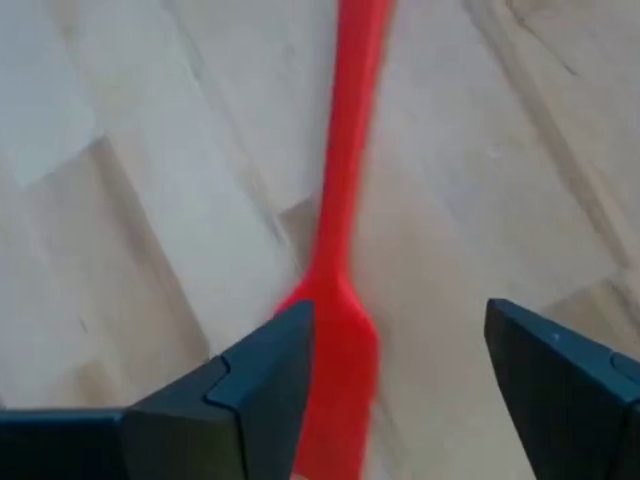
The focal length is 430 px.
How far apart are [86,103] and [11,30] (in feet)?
0.140

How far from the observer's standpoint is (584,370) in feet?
0.209

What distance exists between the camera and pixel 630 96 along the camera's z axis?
0.360 feet

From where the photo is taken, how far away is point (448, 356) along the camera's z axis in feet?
0.421

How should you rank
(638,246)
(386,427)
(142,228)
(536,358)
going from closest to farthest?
1. (536,358)
2. (638,246)
3. (386,427)
4. (142,228)

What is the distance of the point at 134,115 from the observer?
0.158 metres

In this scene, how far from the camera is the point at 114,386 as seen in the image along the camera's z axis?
0.546 ft

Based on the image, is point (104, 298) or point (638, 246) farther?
point (104, 298)

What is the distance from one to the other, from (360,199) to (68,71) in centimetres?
11.8

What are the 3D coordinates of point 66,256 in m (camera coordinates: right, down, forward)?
(-0.093, 0.006, 0.170)

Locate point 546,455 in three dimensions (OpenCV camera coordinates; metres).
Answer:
(0.042, 0.040, 0.075)

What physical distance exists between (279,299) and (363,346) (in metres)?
0.032

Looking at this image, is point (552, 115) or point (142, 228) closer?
point (552, 115)

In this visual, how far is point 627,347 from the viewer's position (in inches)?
4.43

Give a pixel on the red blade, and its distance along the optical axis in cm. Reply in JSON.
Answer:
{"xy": [331, 350], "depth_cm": 13.6}

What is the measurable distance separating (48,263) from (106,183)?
0.040 metres

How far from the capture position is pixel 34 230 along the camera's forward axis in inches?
6.86

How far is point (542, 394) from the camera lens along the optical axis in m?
0.075
